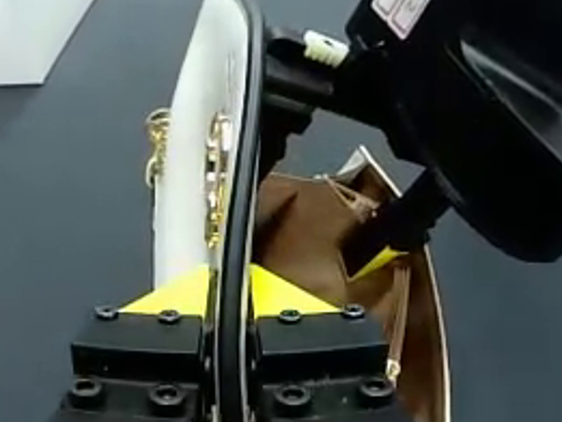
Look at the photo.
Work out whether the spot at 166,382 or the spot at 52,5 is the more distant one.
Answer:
spot at 52,5
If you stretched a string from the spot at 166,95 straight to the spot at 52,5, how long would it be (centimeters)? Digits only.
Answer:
20.2
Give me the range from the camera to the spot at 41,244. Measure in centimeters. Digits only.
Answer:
35.3
